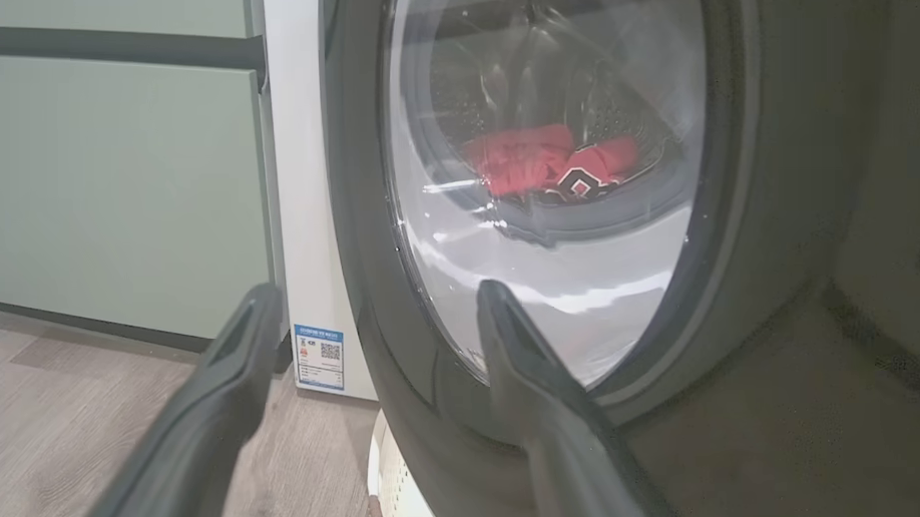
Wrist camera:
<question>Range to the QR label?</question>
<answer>Relative to the camera, the QR label sits at a depth of 702 mm.</answer>
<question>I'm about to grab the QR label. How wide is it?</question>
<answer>The width across the QR label works out to 72 mm.</answer>
